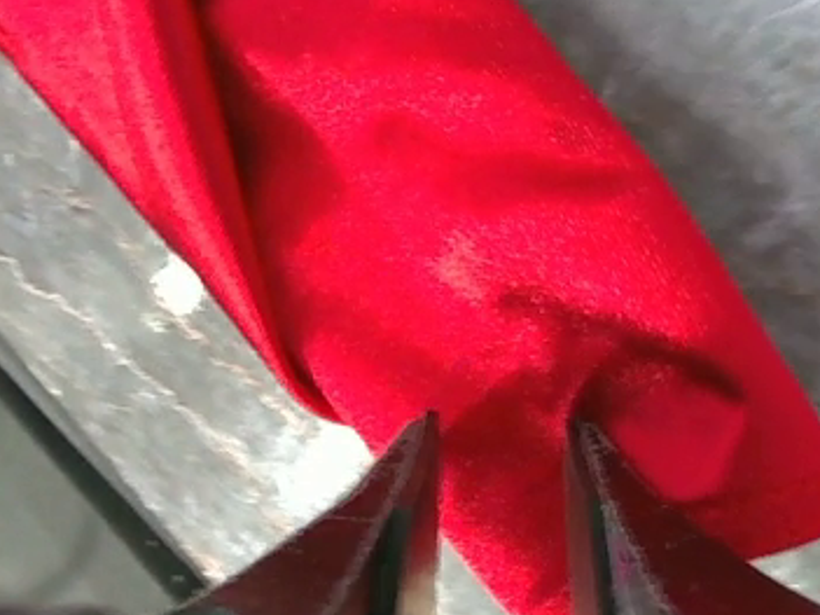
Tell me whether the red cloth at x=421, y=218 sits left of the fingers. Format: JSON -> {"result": true}
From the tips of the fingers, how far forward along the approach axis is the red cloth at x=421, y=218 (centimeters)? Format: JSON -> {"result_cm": 2.1}
